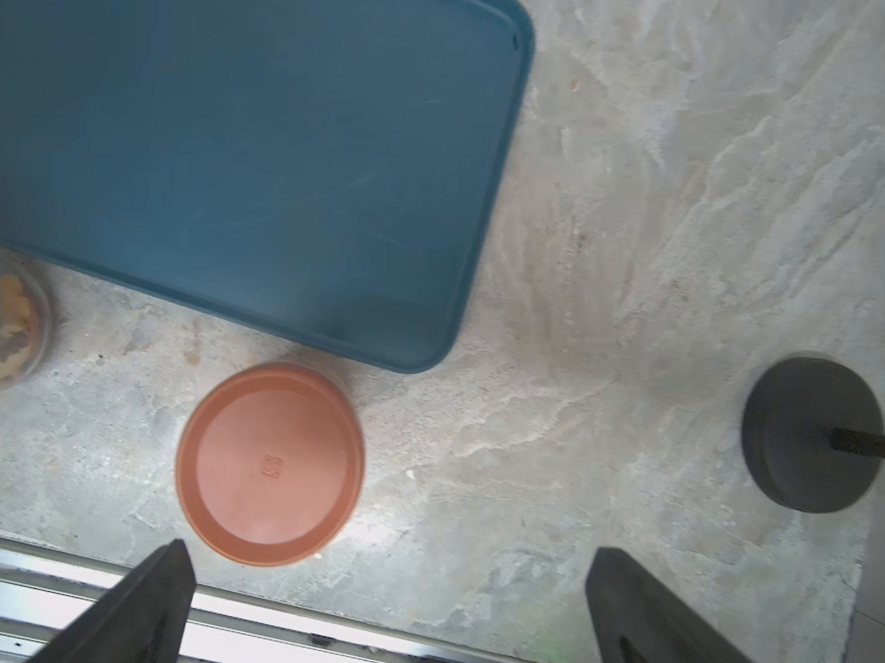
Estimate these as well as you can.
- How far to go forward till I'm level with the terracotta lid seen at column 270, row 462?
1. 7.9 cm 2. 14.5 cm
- 1.
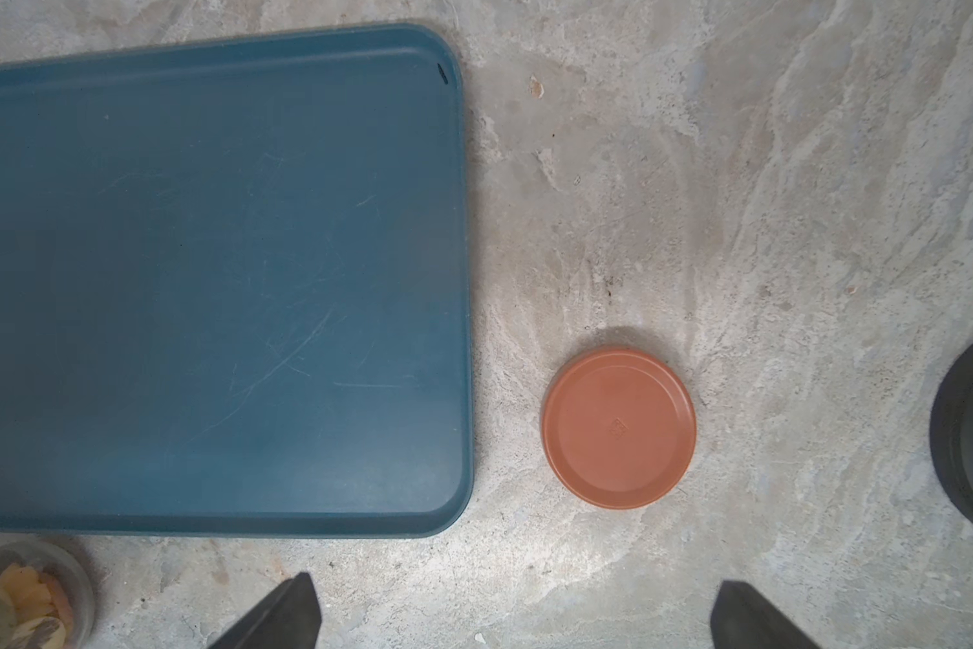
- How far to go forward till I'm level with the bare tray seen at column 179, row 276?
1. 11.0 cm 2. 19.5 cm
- 2.
